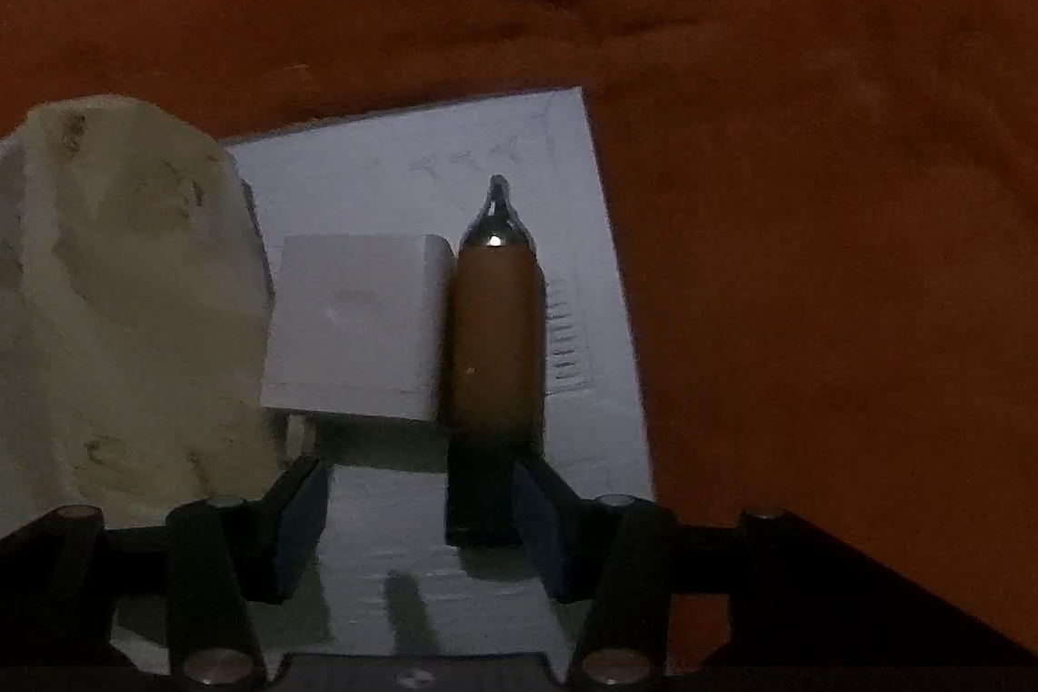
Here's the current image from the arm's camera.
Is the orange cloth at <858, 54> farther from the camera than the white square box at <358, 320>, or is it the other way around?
The orange cloth, I'd say.

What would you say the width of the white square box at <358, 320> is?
5.3 centimetres, roughly.

